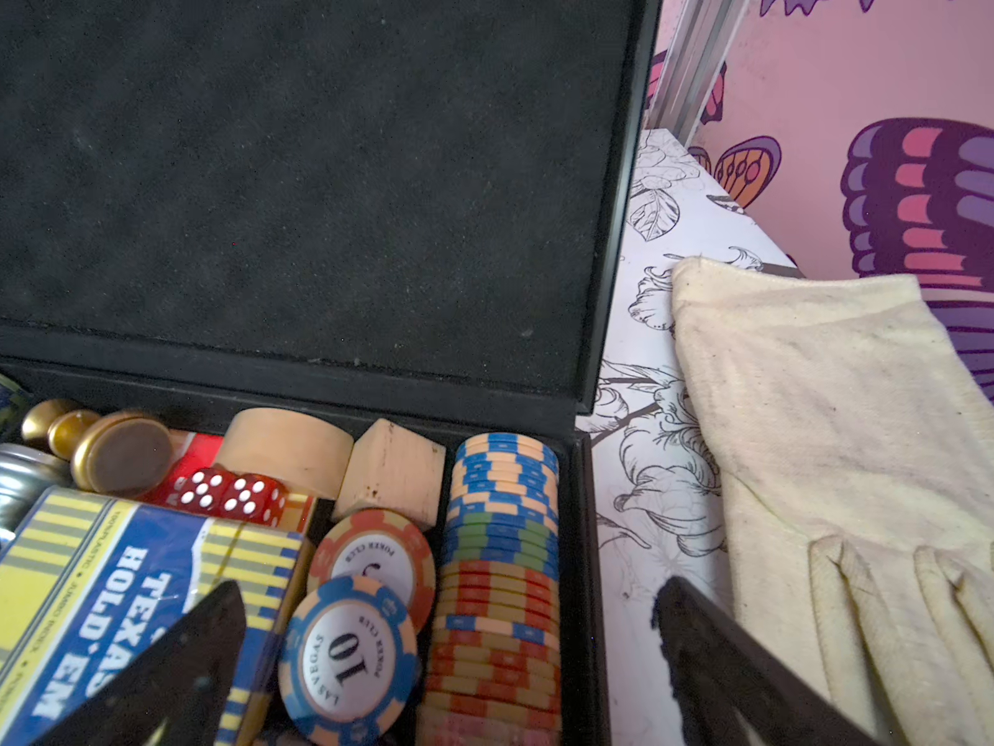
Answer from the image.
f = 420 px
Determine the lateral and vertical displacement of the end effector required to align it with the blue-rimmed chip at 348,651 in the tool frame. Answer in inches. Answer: 1.2 to the left, 1.3 down
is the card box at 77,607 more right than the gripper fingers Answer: no
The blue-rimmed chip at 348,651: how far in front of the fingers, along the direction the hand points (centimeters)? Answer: 1.0
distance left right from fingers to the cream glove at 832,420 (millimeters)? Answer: 168 to the right
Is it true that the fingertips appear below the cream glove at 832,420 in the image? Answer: yes
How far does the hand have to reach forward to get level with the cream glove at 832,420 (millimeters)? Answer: 94
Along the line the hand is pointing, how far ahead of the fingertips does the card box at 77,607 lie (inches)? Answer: 0.6
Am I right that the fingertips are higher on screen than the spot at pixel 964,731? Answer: yes
